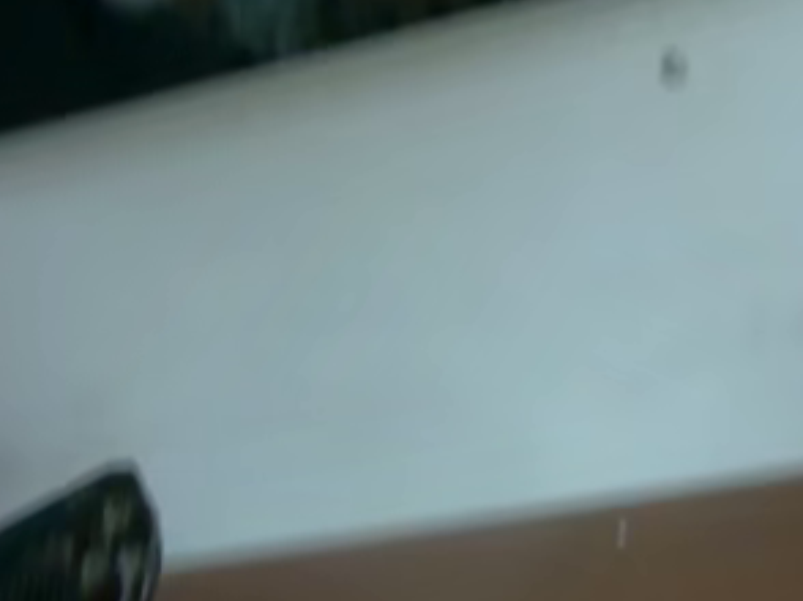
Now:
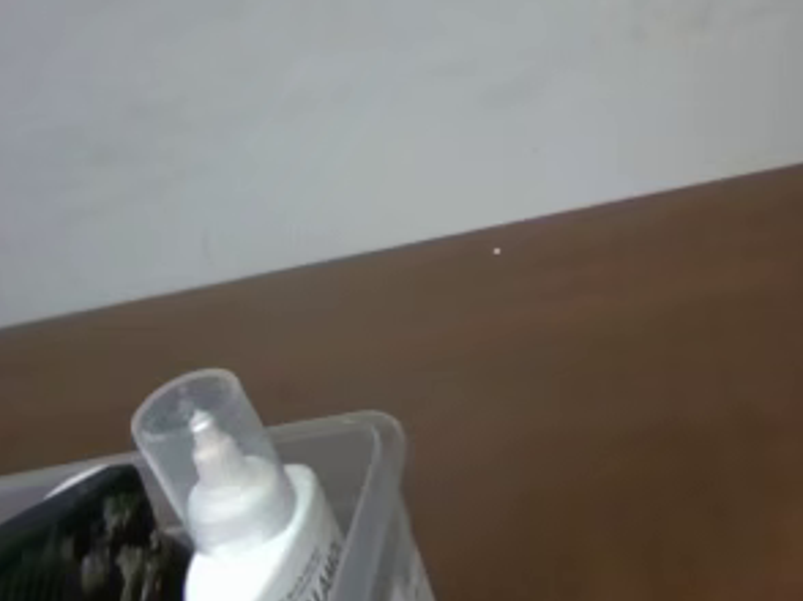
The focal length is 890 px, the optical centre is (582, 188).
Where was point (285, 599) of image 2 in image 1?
out of view
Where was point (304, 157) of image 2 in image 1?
[444, 435]
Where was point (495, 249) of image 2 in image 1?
[618, 535]
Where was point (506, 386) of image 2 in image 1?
out of view
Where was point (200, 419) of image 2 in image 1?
out of view
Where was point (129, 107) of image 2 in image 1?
[294, 388]
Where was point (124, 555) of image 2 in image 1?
on the gripper
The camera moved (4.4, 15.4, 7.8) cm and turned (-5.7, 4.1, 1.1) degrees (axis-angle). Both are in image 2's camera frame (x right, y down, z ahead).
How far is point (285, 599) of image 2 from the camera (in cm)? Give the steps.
Same point in image 1: out of view, so can't triangulate
Depth by eye: about 24.8 cm
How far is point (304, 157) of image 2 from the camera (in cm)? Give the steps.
Same point in image 1: (444, 435)
Lens distortion: small
With the camera's turn undone = (444, 435) rotated by (5.7, -4.1, -1.1) degrees = (386, 348)
Parallax in y = 348 - 157 = 191 px
Pixels from centre = 348 - 188 = 160 px
Depth = (focal length * move down - pixels from centre * move ahead) / parallax = (890 * 15.4 - 160 * 7.8) / 191 = (13706 - 1248) / 191 = 12458 / 191 = 65.2 cm
